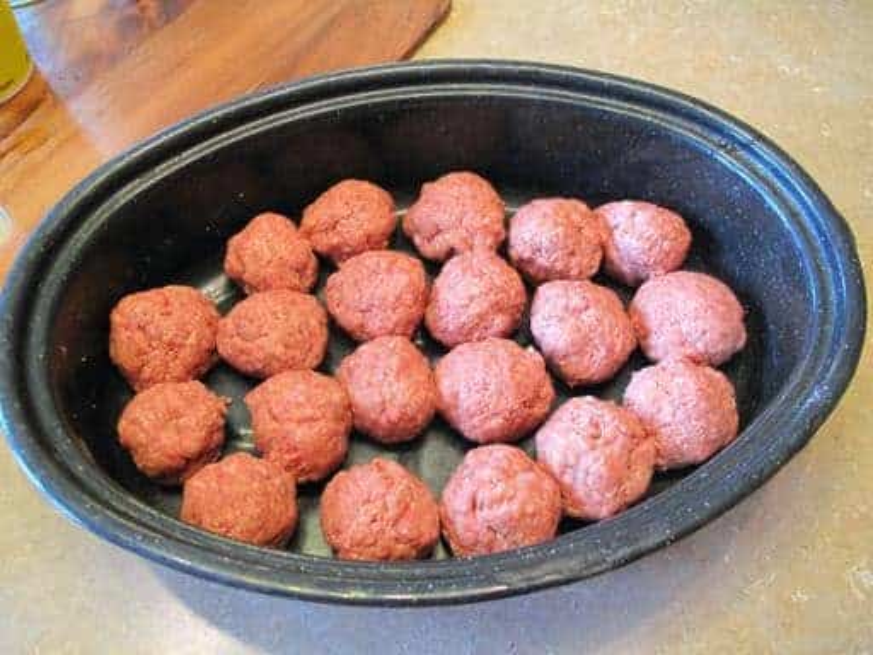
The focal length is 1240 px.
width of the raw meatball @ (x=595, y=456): 5.5 cm.
